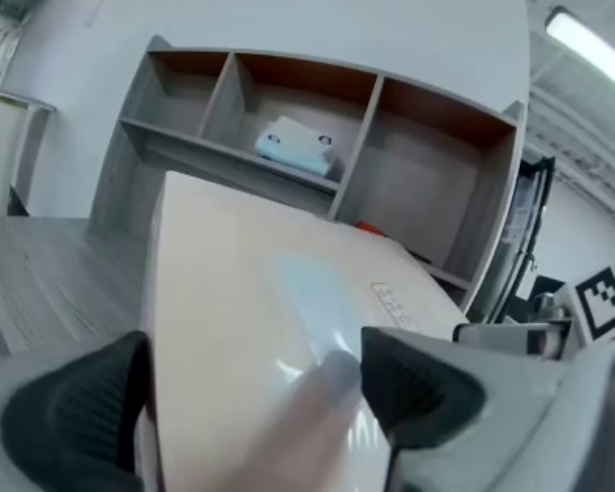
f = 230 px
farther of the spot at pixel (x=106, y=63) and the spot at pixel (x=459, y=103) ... the spot at pixel (x=106, y=63)
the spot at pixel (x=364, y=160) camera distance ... 48 centimeters
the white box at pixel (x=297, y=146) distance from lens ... 39 centimeters
